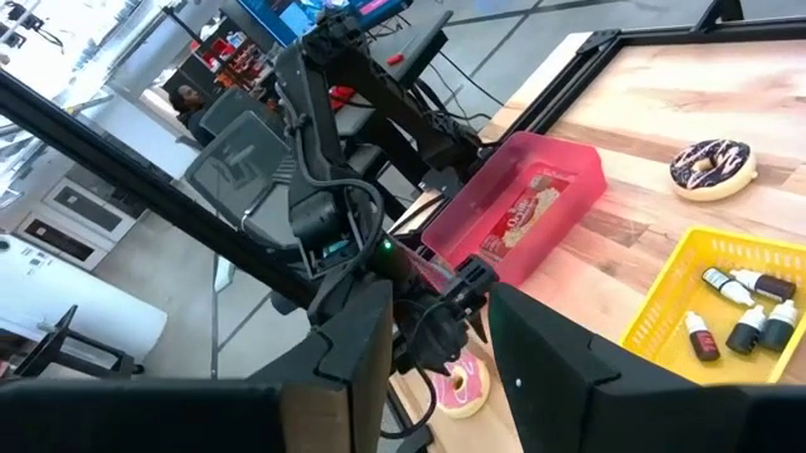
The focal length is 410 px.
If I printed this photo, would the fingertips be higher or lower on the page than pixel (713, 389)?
higher
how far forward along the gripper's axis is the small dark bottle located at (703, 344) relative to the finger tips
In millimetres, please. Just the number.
226
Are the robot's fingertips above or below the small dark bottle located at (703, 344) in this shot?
above
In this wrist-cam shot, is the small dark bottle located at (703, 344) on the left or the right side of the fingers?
right
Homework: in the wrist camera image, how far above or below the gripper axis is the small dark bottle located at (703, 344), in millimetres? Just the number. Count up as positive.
-181
